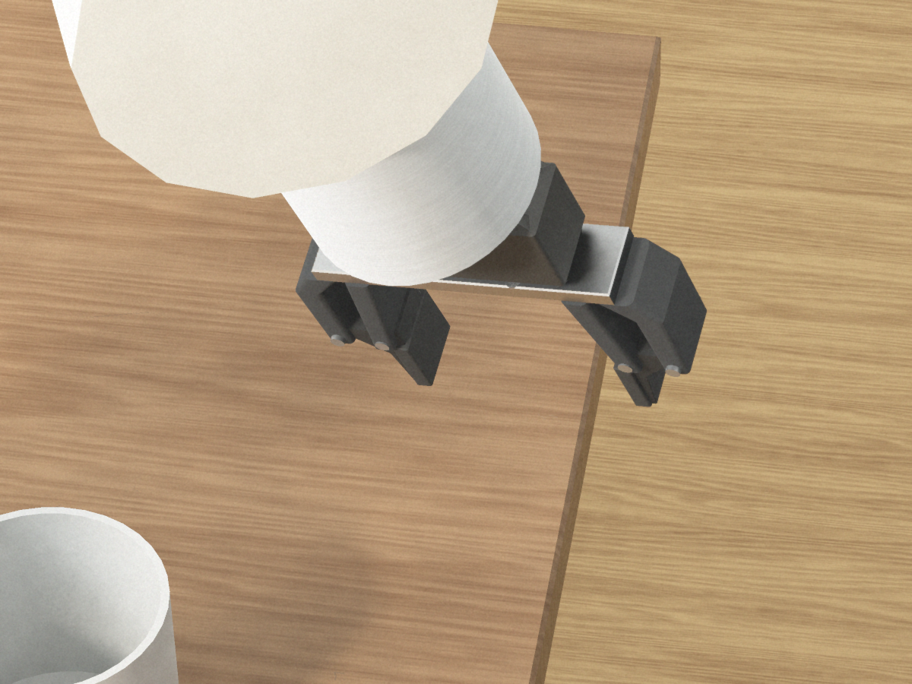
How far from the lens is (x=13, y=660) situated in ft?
4.78

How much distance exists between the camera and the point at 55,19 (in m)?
1.75

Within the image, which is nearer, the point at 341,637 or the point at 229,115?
the point at 229,115

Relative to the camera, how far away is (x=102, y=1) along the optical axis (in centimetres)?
95.2

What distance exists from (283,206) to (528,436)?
17.0 cm

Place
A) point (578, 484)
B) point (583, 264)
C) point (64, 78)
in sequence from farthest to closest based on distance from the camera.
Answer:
point (64, 78)
point (578, 484)
point (583, 264)

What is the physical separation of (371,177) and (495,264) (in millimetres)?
82

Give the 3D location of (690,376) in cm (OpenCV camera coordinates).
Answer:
(16.6, 2.5, 283.4)

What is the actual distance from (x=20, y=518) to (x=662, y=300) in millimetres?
350

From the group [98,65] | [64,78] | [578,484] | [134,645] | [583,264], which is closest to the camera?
[98,65]

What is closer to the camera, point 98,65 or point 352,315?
point 98,65

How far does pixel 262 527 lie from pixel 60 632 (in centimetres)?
10.6

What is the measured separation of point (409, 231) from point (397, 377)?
50.1 cm

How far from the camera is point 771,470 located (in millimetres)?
2765

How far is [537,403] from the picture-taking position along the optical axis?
1.57m

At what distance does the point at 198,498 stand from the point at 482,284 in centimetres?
40.9

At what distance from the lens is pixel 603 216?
5.420 ft

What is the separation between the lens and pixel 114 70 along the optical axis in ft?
3.17

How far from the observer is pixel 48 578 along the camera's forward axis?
1435 millimetres

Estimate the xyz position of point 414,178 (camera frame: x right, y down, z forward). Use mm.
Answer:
(-11, -44, 1068)

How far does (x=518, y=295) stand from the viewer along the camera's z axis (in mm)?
1150

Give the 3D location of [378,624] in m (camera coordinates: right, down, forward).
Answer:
(-0.029, 0.105, 1.489)

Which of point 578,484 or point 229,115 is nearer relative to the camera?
point 229,115
